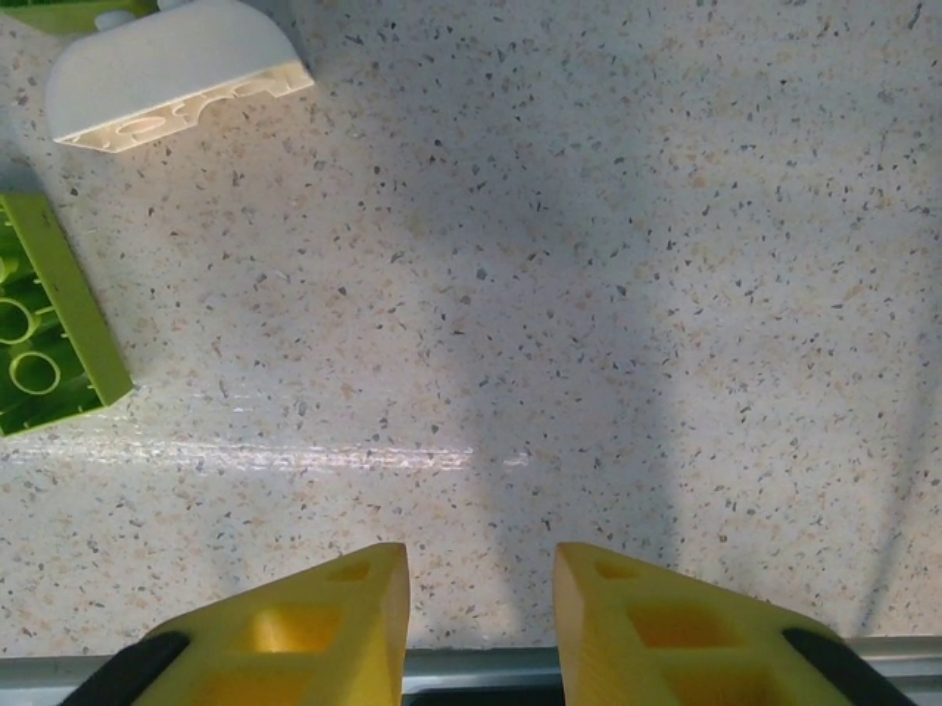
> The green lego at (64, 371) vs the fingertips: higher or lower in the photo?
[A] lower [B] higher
B
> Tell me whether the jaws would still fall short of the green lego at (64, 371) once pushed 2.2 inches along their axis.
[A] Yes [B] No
A
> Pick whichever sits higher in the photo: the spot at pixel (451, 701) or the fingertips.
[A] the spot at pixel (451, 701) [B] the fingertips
B
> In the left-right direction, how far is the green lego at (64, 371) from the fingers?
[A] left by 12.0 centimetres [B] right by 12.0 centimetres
A
